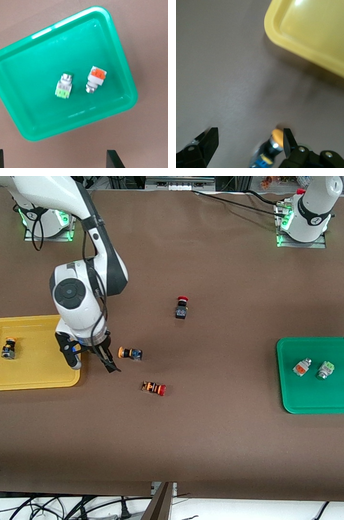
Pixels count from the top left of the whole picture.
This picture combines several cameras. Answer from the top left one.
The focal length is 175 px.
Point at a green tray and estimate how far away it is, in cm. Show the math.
Pixel: (29, 91)
Endpoints: (2, 101), (123, 52)
Apparent size = sqrt((123 - 2)^2 + (101 - 52)^2) = 131 px
True size ≈ 32.8 cm
Distance from the camera = focal length * true size / apparent size = 175 * 32.8 / 131 = 43.8 cm
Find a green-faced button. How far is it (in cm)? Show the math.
Pixel: (63, 87)
Endpoints: (61, 97), (67, 73)
Apparent size = sqrt((67 - 61)^2 + (97 - 73)^2) = 25 px
True size ≈ 6.2 cm
Distance from the camera = focal length * true size / apparent size = 175 * 6.2 / 25 = 43.4 cm
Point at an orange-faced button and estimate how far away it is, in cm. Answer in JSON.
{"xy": [96, 78], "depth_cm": 41.9}
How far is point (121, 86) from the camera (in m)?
0.453
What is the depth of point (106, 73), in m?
0.447
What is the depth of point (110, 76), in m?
0.449
